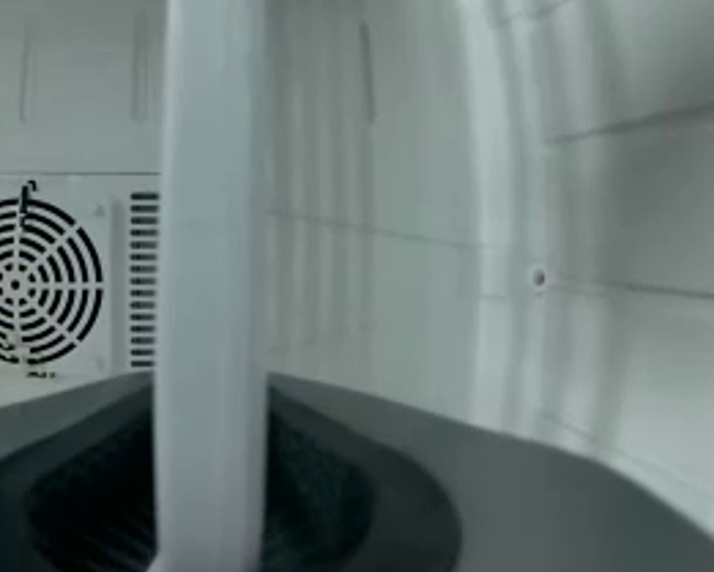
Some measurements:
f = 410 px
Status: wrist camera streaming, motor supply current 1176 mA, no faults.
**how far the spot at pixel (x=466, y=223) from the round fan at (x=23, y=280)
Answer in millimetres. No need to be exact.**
Around 233 mm

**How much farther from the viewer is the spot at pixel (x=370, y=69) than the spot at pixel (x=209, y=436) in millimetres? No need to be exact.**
Around 133 mm

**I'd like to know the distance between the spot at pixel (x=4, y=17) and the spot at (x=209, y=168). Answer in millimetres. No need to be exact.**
Around 190 mm

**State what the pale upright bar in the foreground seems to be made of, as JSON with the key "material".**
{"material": "plastic"}

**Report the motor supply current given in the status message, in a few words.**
1176 mA

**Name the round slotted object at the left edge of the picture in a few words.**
a round vent or fan grille

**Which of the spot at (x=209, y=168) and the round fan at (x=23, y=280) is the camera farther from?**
The round fan

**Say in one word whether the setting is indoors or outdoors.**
Indoors

